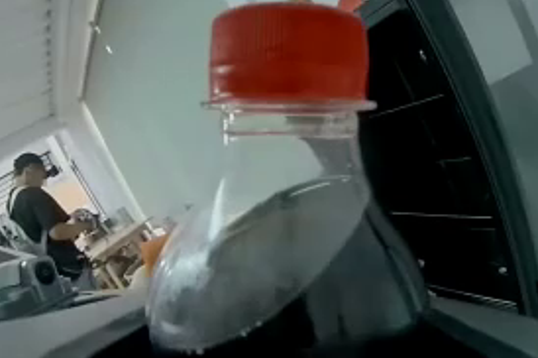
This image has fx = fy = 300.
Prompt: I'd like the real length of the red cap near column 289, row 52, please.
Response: 45 mm, roughly.

